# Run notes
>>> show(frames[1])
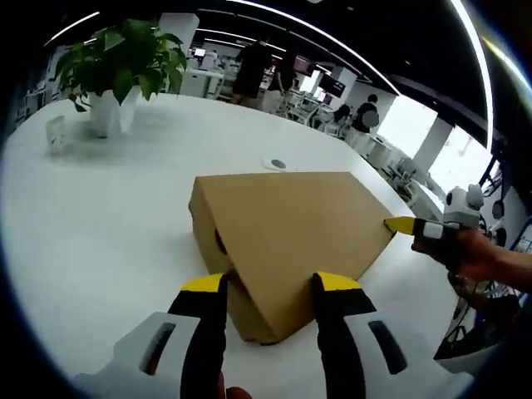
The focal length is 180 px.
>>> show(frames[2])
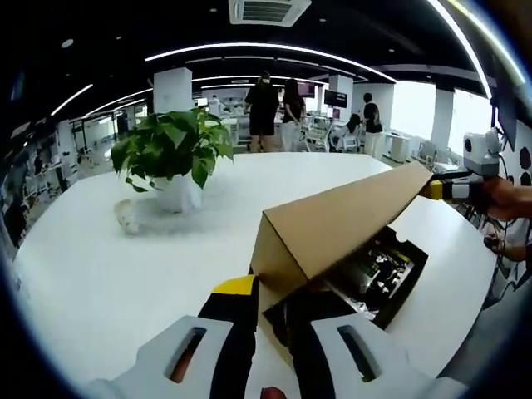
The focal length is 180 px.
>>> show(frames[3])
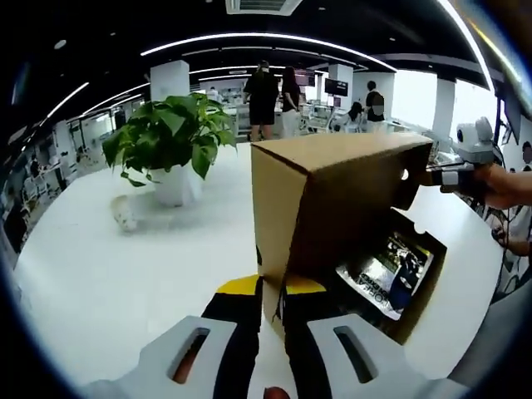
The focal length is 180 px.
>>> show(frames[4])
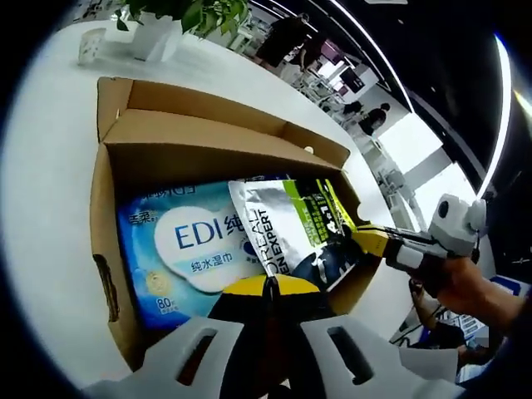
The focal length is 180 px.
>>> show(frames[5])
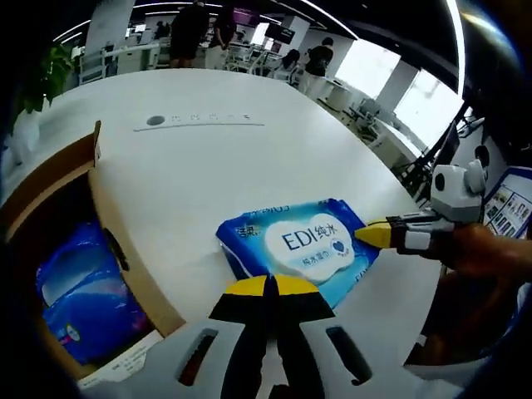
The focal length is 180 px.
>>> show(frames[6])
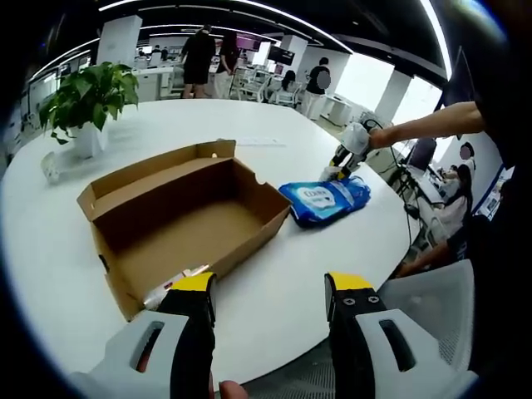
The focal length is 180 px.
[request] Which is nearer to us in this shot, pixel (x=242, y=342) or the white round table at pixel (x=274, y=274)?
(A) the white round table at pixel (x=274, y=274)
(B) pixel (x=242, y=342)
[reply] B
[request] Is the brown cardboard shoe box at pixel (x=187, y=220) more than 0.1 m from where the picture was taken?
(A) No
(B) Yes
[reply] B
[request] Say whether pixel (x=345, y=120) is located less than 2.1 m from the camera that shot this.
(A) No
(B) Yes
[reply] A
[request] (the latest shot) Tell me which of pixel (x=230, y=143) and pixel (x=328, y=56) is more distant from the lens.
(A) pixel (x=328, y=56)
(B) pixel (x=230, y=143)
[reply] A
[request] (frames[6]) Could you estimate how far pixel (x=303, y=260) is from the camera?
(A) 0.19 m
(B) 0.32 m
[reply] B
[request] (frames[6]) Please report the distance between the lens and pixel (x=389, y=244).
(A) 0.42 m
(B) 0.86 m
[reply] A
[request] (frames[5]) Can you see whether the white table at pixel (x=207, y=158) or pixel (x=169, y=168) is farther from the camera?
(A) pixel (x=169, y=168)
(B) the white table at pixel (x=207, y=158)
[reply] B
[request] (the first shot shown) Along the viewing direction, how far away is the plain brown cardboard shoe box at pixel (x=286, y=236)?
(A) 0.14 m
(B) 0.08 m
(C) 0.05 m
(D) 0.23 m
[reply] A
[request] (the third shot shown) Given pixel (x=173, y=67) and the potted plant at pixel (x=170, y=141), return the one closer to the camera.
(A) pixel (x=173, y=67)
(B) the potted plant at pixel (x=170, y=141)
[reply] B
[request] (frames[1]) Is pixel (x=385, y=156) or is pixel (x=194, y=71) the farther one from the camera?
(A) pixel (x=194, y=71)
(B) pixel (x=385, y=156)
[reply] B
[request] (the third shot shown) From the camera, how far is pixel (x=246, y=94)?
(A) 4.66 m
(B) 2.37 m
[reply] B
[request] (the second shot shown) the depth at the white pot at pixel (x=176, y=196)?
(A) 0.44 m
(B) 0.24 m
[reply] A
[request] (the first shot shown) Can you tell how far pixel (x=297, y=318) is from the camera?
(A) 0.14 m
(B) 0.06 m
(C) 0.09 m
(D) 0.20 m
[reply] C
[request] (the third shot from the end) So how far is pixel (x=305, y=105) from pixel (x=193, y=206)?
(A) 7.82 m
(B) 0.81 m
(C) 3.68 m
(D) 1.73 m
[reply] B
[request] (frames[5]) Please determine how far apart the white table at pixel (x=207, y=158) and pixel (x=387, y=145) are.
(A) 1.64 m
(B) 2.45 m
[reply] B
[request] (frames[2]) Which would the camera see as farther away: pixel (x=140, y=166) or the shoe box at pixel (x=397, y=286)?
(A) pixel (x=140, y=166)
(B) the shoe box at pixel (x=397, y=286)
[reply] A
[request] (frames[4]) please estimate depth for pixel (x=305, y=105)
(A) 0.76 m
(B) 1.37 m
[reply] A
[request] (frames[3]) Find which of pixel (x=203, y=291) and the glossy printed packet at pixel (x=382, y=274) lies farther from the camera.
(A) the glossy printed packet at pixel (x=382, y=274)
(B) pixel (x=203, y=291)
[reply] B
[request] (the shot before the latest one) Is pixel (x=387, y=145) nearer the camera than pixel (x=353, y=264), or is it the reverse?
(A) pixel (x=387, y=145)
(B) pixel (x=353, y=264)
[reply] B
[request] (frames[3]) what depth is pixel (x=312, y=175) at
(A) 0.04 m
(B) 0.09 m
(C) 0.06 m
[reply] C
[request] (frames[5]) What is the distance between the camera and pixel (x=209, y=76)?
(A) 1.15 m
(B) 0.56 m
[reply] B
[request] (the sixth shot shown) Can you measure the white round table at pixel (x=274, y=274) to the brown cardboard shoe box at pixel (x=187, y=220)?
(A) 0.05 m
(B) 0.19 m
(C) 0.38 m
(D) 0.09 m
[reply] B
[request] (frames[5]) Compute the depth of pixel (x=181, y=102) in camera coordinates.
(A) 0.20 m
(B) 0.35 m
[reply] B
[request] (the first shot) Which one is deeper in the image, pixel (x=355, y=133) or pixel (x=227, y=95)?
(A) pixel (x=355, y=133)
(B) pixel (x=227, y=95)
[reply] A
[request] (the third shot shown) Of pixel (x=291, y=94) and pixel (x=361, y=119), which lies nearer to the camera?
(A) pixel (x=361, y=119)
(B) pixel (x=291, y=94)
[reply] B
